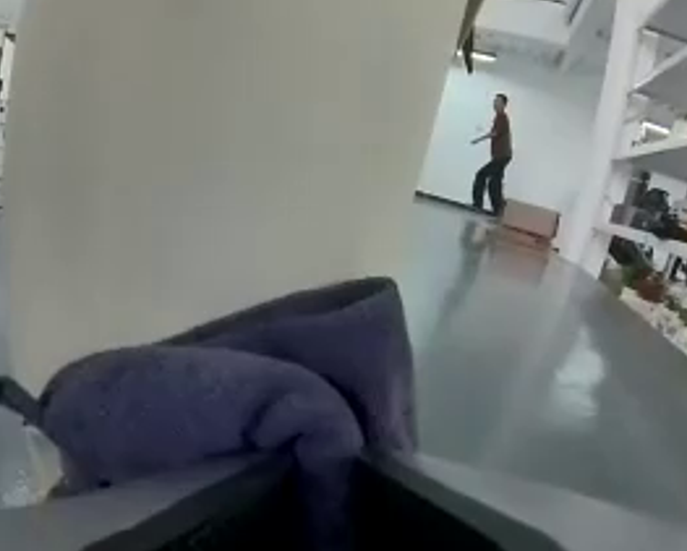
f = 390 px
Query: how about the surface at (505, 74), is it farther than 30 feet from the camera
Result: no
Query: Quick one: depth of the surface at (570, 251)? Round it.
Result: around 8 feet
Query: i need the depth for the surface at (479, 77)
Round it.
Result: around 17 feet
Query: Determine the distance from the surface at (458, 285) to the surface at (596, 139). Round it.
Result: around 6 feet
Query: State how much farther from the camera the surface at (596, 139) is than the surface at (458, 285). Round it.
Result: around 3 feet
